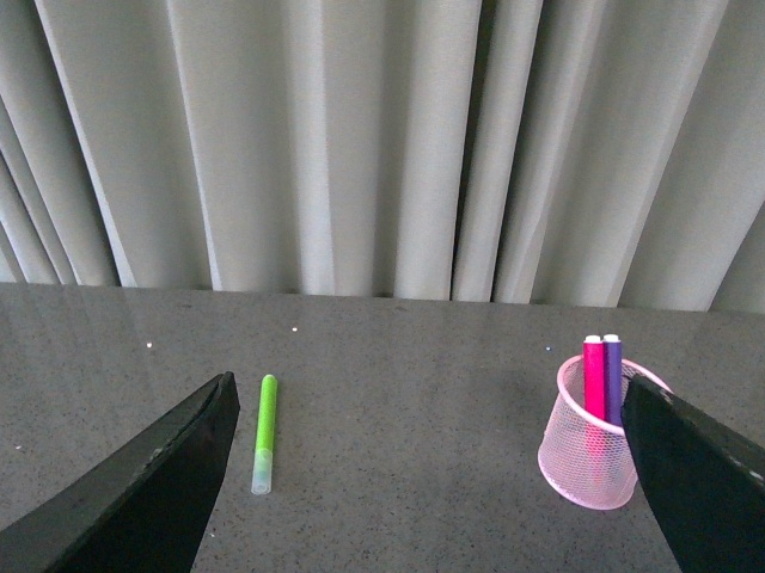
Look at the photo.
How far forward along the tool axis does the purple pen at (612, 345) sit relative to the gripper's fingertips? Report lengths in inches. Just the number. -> 8.2
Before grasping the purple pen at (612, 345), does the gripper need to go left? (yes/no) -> no
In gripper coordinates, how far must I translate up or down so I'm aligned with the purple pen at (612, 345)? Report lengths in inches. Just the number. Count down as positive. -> 5.6
